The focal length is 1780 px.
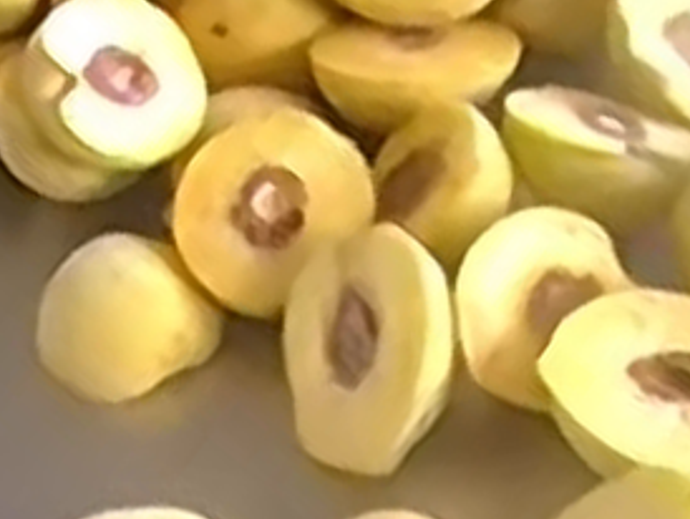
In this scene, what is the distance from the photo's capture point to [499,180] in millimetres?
573

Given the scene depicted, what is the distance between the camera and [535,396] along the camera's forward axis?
1.745ft

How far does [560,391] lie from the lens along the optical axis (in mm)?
515

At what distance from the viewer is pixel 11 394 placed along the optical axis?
1.995 feet

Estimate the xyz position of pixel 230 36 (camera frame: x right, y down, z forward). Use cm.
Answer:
(-4.3, -8.3, 65.9)

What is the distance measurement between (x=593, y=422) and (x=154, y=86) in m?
0.208

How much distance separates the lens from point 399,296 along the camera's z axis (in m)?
0.542

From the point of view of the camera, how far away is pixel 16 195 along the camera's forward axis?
681 millimetres

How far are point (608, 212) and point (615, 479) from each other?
4.41 inches

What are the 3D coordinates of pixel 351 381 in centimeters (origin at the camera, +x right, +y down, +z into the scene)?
(0.2, 3.7, 54.9)

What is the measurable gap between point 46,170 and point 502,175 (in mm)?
171

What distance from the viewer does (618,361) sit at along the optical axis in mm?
518

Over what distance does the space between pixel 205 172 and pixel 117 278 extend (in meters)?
0.047

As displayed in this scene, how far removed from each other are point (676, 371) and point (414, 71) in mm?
162

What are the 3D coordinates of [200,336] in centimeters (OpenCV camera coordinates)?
(-4.7, 2.5, 58.8)

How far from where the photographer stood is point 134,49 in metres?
0.622

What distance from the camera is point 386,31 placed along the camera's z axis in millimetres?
645
